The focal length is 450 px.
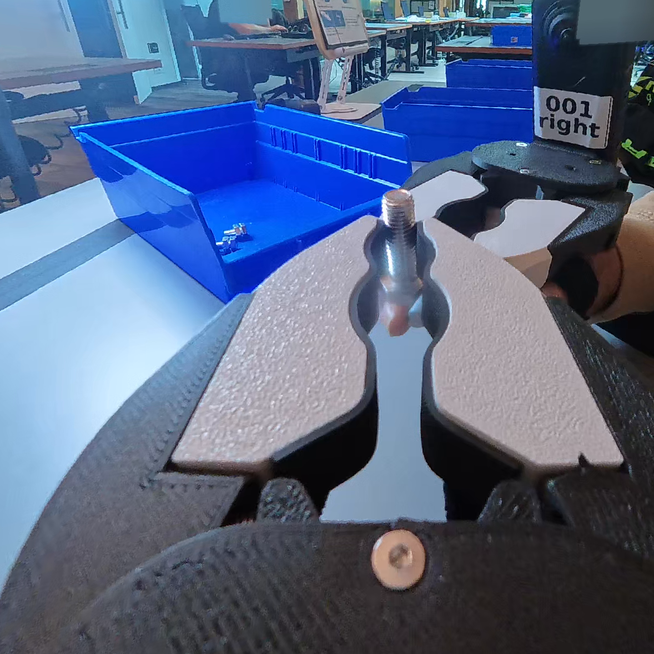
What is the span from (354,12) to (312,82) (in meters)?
3.186

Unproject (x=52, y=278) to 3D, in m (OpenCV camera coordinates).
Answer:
(-0.238, -0.050, 0.444)

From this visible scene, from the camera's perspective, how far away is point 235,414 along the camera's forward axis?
3.02 inches

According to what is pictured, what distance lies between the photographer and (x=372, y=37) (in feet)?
13.783

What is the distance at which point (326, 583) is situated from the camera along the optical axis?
5.4 cm

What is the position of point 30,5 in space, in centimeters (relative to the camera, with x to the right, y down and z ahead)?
(-253.9, -281.8, 396.0)

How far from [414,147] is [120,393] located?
0.620m

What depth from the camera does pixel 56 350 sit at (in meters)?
0.357

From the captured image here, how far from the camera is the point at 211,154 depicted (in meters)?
0.574

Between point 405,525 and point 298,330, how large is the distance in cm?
4.3

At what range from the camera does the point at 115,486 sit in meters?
0.070

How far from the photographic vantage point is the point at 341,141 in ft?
1.552

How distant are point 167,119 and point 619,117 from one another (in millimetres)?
498

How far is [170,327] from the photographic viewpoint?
14.41 inches

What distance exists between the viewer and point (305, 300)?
0.096 m

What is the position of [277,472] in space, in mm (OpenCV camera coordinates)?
(-6, 20, 69)
